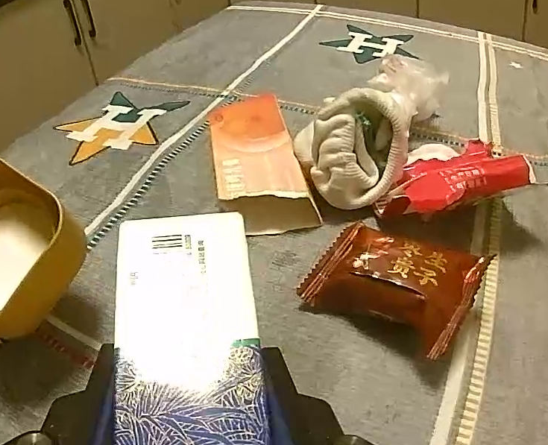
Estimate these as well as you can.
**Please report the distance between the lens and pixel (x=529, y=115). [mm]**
about 336 mm

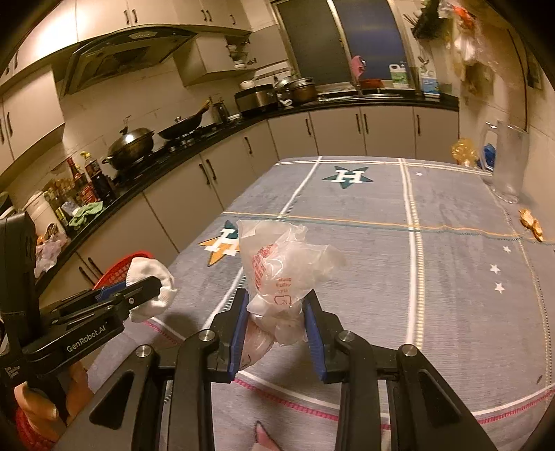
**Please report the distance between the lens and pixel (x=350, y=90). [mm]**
about 1404 mm

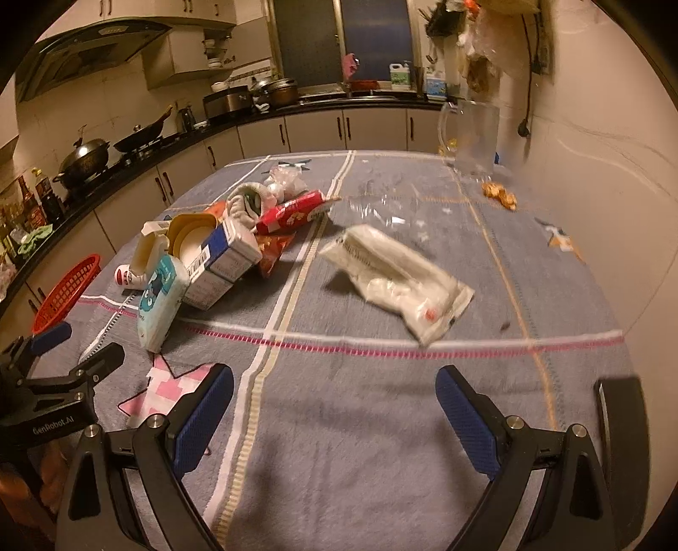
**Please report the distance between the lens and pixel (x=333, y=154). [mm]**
about 534 mm

